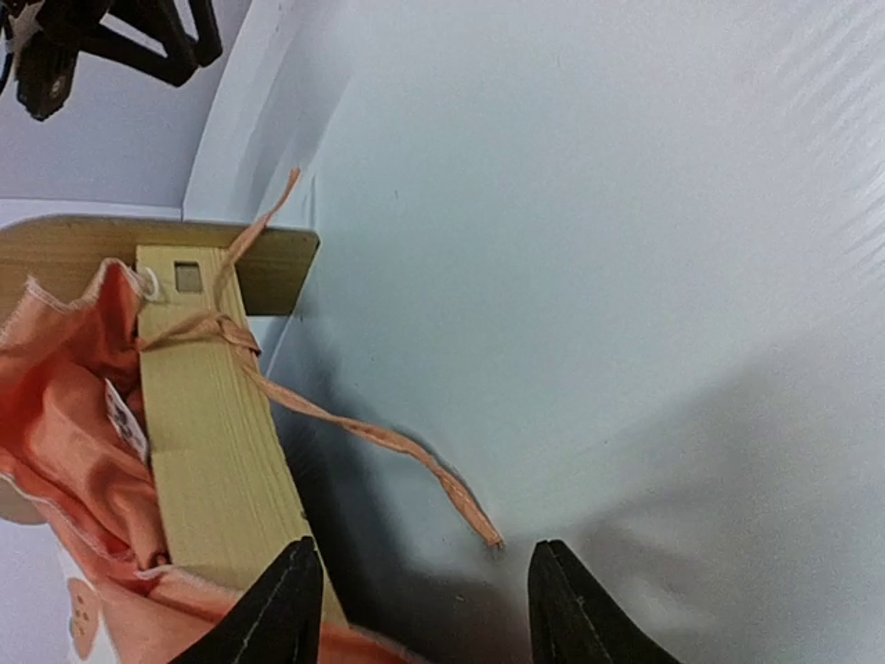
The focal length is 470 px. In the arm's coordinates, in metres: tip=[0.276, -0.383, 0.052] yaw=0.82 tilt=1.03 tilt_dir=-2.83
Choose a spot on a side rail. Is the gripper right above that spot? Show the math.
Side rail: at (215, 443)
Going straight down, the gripper lands at: (560, 516)
Offset right in the picture ≈ -0.097 m
Offset up in the picture ≈ 0.008 m
Picture right, in the arm's axes = (cos(yaw), sin(yaw)) = (cos(0.82), sin(0.82)) = (0.682, 0.731)
Picture up, in the arm's axes = (-sin(yaw), cos(yaw)) = (-0.731, 0.682)
Move = offset right * picture right + offset up * picture up = -0.097 * (0.682, 0.731) + 0.008 * (-0.731, 0.682) = (-0.072, -0.065) m
Goal = tip + move = (0.276, -0.383) + (-0.072, -0.065) = (0.204, -0.448) m
Distance to move = sqrt((-0.072)^2 + (-0.065)^2) = 0.097 m
Lined up (within 0.02 m)? 0.097 >= 0.02, so no
